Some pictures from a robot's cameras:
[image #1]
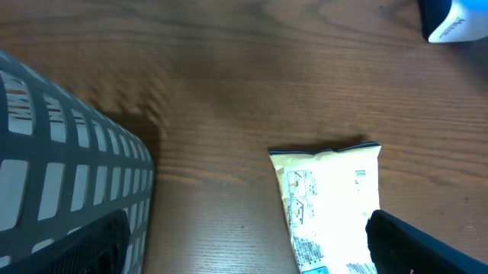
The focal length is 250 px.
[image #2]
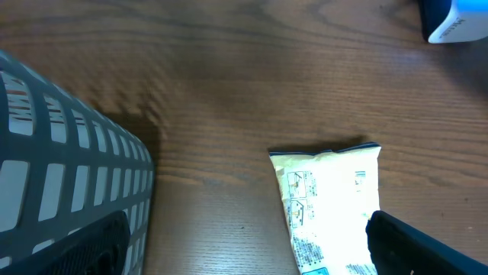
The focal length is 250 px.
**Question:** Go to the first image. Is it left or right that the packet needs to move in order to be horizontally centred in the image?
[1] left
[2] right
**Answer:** [1] left

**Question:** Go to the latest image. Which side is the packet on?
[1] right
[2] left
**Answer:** [1] right

